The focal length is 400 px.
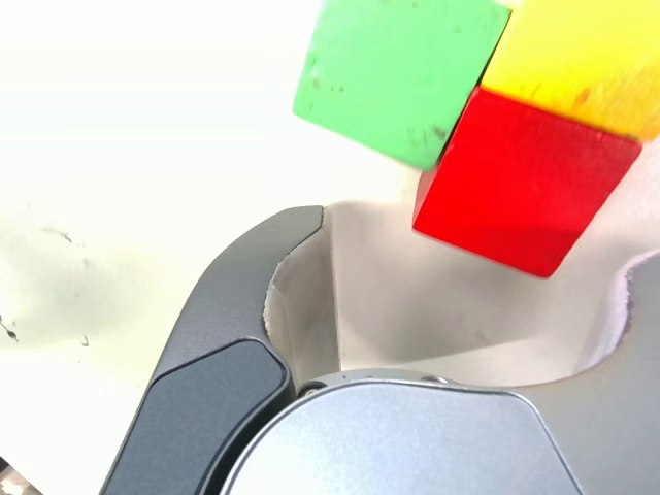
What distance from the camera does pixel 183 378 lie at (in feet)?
0.228

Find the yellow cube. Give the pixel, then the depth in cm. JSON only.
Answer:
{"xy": [588, 57], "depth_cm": 8.5}

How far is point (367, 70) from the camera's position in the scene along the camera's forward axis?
9.8 cm

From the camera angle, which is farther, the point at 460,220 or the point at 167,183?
the point at 167,183

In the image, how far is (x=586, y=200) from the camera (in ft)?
0.320

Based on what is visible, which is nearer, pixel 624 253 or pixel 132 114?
pixel 624 253

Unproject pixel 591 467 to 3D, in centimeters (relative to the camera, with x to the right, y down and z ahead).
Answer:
(3.3, 2.7, 5.0)

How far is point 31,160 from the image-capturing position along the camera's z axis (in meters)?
0.188

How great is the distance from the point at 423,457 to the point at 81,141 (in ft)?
0.616

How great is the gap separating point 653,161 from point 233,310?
13.4 centimetres

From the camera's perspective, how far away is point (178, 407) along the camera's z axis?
0.065m

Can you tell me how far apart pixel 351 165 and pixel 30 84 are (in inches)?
5.54

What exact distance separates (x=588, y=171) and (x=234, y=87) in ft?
0.383

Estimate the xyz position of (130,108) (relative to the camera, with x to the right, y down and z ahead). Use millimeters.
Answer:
(-80, -56, 162)

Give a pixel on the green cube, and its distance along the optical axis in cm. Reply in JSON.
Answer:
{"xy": [398, 73], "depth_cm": 9.7}

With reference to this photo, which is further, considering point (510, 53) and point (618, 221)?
point (618, 221)

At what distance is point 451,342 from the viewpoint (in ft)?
0.579

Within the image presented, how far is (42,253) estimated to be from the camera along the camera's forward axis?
217 millimetres

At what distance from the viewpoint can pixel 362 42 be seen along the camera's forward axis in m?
0.095
